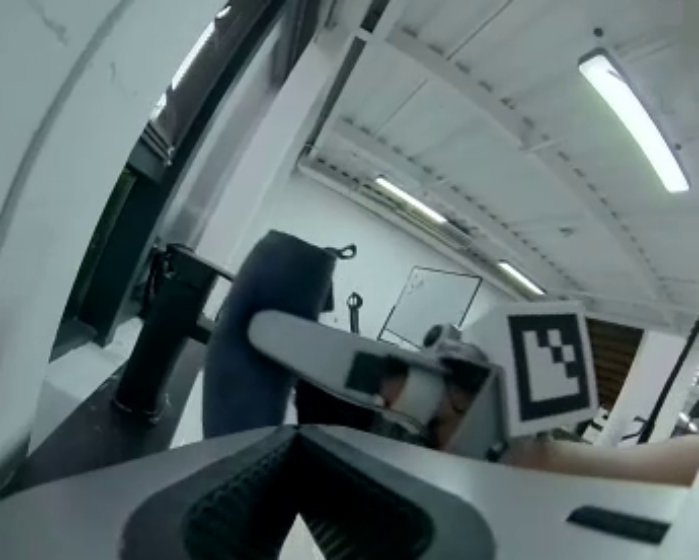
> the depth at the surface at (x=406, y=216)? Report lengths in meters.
4.605 m.
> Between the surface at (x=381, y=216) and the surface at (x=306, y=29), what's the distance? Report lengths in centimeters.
298.1 cm.
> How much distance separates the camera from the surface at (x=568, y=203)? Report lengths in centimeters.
306.7 cm.
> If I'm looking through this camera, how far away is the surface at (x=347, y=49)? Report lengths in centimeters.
199.0 cm.
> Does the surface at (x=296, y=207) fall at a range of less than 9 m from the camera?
Yes.
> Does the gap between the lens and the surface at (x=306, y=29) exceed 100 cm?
Yes.
